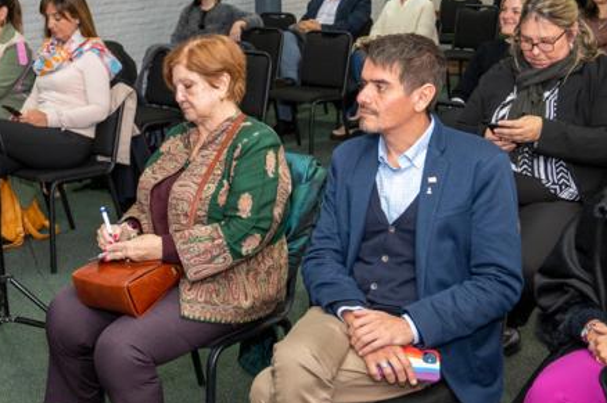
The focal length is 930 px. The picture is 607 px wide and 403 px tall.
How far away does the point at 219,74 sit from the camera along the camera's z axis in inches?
101

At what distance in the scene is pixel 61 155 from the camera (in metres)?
4.29

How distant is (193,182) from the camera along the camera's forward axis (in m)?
2.57

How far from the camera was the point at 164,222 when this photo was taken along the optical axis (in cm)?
267

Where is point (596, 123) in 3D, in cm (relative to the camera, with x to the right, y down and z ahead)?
(95, -25, 314)

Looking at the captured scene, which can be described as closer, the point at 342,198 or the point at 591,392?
the point at 591,392

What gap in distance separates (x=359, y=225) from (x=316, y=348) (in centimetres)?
37

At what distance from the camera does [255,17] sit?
7147mm

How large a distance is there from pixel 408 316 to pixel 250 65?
3.01 meters

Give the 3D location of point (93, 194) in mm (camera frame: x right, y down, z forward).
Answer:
(-1302, -43, 5689)

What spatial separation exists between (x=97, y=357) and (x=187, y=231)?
411 mm

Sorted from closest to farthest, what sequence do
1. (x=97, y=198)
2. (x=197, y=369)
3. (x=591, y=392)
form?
(x=591, y=392) < (x=197, y=369) < (x=97, y=198)

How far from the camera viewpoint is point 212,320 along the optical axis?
2.50m

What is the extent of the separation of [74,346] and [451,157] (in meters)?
1.15

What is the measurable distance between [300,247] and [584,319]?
0.89 meters

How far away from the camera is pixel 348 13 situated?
7.42 m

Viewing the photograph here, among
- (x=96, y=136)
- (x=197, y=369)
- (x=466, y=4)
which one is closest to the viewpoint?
(x=197, y=369)

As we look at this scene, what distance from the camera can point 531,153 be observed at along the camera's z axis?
10.6 feet

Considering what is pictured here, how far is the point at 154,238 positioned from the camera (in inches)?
101

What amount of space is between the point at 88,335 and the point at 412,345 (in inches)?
36.3

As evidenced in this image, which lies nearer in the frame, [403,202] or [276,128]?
[403,202]

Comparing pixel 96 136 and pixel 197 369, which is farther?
pixel 96 136

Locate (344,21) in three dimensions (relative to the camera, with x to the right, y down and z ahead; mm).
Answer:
(313, -1417, 7399)
